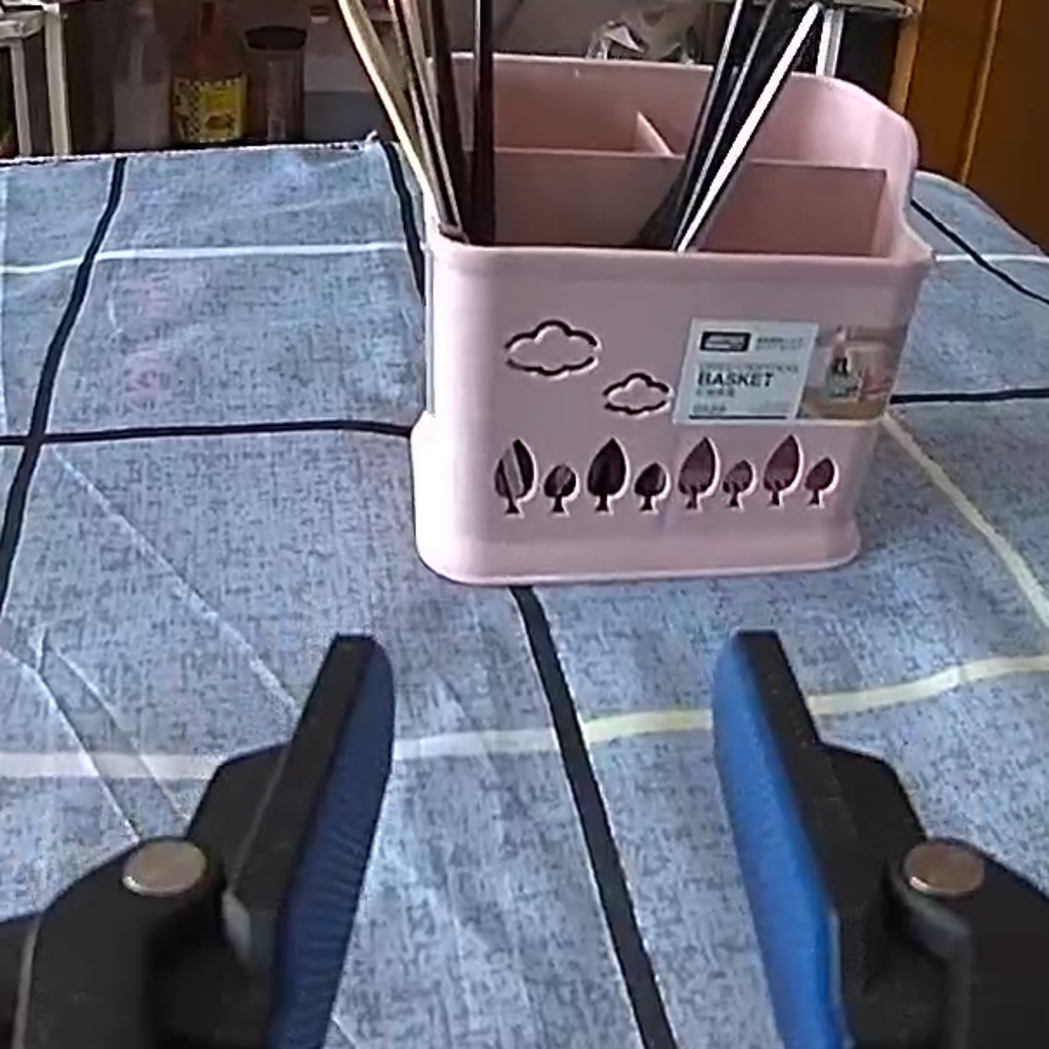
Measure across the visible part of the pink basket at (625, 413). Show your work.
Physical size ≈ 13.8 cm
Edge pixels: (430, 313), (900, 346)
Apparent size = √((900 − 430)² + (346 − 313)²) = 471 px
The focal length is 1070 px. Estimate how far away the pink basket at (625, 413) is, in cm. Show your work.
Distance = focal length × physical size ÷ apparent size = 1070 × 13.8 ÷ 471 = 31.4 cm
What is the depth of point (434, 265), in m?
0.282
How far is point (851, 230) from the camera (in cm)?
33.4
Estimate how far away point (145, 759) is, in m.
0.248
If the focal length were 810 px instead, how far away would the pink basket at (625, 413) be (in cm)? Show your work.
Distance = focal length × physical size ÷ apparent size = 810 × 13.8 ÷ 471 = 23.7 cm
